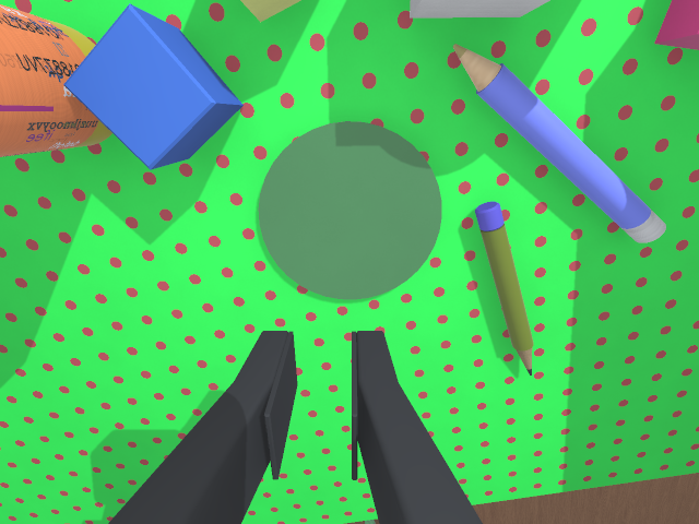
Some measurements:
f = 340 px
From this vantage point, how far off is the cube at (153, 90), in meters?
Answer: 0.121 m
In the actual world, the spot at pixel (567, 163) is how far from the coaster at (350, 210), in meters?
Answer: 0.105 m
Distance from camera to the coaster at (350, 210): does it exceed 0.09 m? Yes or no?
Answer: Yes
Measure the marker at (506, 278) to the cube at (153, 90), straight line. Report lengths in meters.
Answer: 0.182 m
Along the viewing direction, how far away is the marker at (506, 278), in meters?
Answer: 0.183 m
